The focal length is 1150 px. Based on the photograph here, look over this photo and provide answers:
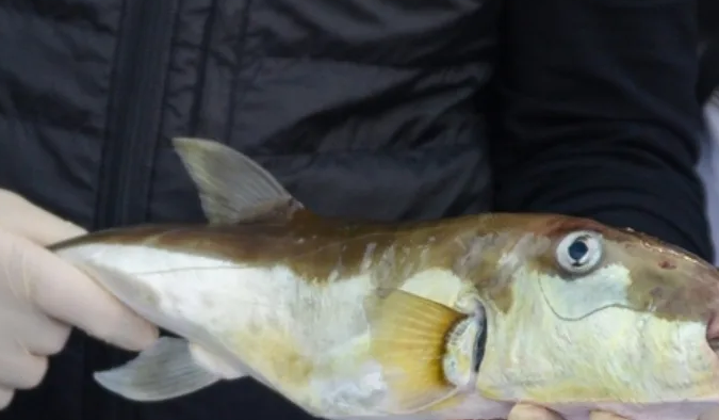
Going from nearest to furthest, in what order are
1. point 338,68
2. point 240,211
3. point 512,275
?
point 512,275 → point 240,211 → point 338,68

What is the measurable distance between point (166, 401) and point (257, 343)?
183mm

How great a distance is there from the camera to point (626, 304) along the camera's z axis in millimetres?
540

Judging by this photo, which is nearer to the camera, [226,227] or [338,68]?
[226,227]

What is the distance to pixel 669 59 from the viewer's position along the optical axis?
870 millimetres

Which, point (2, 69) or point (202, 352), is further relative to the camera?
point (2, 69)

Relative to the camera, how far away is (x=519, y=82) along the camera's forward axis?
92cm

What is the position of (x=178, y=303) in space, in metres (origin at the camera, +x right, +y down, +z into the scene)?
(-0.10, 0.05, 0.64)

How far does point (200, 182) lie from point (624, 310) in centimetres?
27

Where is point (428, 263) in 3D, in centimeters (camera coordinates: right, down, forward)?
(4, 3, 60)

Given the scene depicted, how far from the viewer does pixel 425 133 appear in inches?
33.4

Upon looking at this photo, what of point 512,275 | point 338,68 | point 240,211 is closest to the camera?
point 512,275

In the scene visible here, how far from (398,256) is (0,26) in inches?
13.3

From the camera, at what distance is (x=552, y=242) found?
0.57 m

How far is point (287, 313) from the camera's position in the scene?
629 millimetres

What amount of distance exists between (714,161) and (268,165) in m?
0.37

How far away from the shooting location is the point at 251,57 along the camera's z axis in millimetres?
769

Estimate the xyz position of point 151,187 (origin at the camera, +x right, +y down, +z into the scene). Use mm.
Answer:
(-134, -15, 758)

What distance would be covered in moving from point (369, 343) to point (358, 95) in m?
0.25

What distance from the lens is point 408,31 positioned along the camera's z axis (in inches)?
31.8

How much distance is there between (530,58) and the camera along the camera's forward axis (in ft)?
2.96

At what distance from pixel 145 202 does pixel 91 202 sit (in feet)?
0.12
